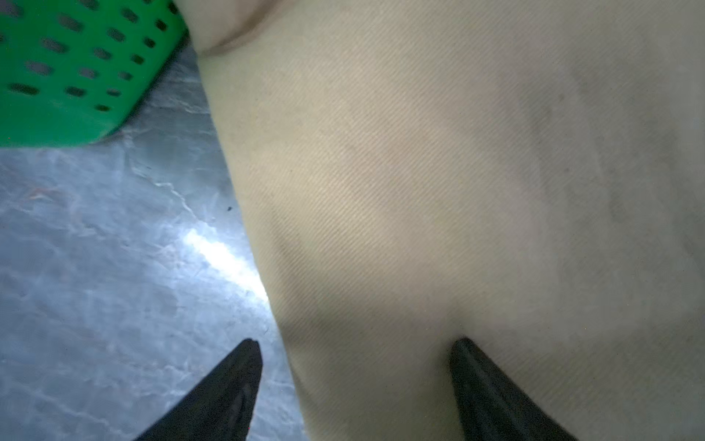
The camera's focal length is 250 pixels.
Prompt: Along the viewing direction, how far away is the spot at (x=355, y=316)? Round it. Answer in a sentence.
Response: That's 9 centimeters.

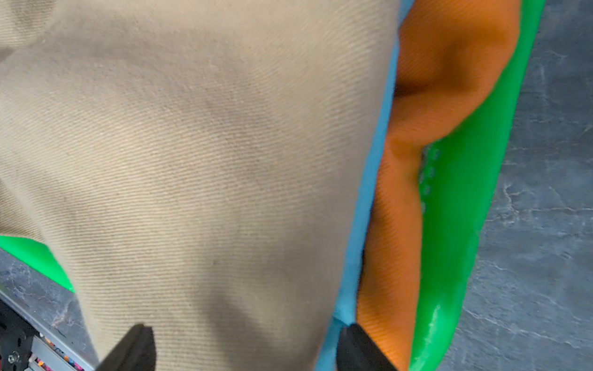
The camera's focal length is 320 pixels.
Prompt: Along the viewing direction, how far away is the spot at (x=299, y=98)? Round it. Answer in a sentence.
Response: That's 10 centimeters.

